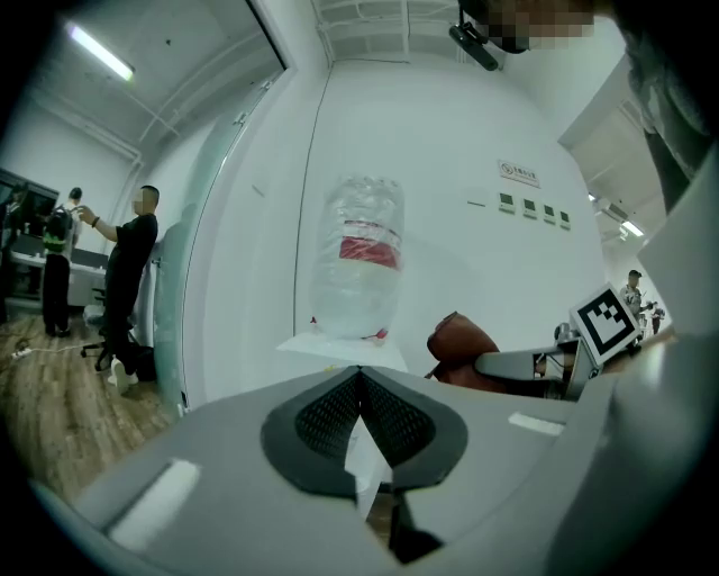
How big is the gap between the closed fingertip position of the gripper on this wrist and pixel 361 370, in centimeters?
1.1

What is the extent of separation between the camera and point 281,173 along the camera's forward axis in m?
0.743

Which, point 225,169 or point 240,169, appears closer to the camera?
point 225,169

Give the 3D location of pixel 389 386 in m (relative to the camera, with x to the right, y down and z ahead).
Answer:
(0.015, 0.051, 0.077)

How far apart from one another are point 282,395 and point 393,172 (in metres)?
0.825

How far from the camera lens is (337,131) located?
72.7cm

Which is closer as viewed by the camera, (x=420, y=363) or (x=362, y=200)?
(x=362, y=200)

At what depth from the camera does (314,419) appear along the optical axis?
60mm

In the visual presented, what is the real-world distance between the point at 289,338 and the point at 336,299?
40.0cm

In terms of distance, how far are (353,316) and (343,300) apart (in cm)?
4.4

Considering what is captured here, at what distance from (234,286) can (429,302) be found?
80.5 centimetres

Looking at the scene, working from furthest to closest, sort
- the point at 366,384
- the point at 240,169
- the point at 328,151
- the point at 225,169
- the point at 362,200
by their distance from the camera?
the point at 328,151 → the point at 240,169 → the point at 225,169 → the point at 362,200 → the point at 366,384

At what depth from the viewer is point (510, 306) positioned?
1.758ft

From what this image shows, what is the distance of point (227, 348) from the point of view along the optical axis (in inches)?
24.26

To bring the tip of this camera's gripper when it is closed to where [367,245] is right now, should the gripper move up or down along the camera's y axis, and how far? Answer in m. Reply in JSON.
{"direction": "up", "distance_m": 0.146}

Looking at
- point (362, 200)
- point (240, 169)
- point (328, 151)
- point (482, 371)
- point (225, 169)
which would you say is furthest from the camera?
point (328, 151)

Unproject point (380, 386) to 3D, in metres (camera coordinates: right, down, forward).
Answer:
(0.011, 0.054, 0.082)

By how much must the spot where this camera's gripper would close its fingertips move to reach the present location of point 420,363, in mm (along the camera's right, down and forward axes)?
(219, 236, 461)

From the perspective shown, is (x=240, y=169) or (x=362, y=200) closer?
(x=362, y=200)

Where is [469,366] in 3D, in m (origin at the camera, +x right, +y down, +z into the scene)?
(0.138, 0.102, 0.179)

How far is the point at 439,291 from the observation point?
588 mm

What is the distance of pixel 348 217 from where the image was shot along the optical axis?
398mm

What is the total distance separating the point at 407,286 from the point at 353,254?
30.2cm

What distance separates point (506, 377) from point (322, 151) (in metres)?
1.037

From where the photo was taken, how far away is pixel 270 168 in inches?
28.13

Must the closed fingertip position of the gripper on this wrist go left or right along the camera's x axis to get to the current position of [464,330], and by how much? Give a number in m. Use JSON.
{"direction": "right", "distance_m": 0.122}

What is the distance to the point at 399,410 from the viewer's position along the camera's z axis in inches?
2.51
